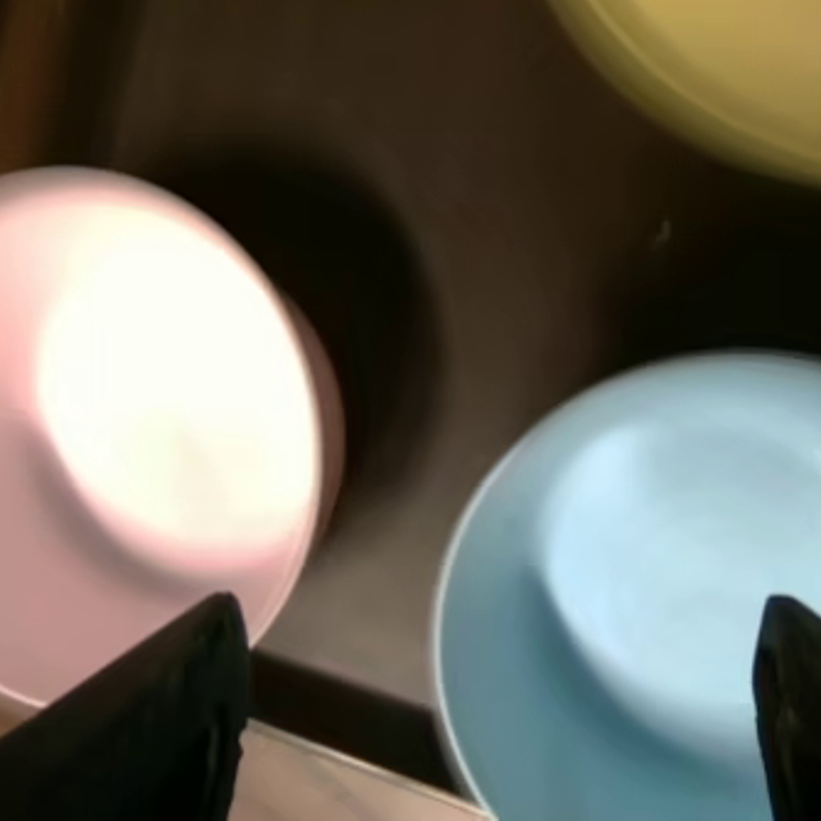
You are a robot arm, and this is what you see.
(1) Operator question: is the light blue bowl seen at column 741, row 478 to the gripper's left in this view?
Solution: no
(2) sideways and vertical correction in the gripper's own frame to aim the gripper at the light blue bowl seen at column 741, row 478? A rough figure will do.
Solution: The alignment correction needed for the light blue bowl seen at column 741, row 478 in the end effector's frame is 6 centimeters right and 3 centimeters down.
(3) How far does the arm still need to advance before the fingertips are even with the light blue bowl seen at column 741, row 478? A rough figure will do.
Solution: Along the gripper's pointing direction, the light blue bowl seen at column 741, row 478 lies ahead of the fingertips by 10 centimeters.
